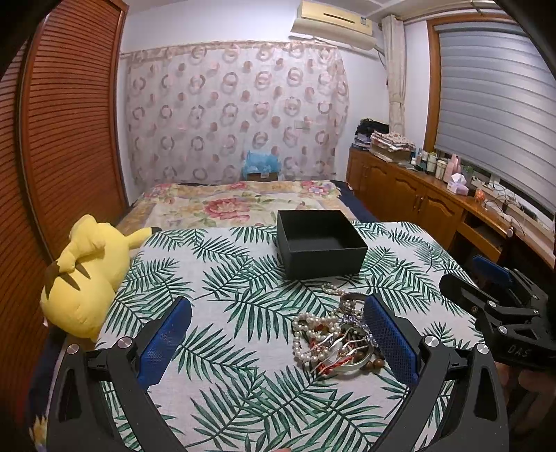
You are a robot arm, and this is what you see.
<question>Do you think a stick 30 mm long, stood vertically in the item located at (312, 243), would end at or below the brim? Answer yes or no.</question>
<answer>Yes.</answer>
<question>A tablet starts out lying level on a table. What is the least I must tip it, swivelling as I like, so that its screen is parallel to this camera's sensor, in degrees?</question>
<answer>Roughly 59 degrees.</answer>
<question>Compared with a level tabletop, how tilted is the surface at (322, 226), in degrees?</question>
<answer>Roughly 76 degrees.</answer>
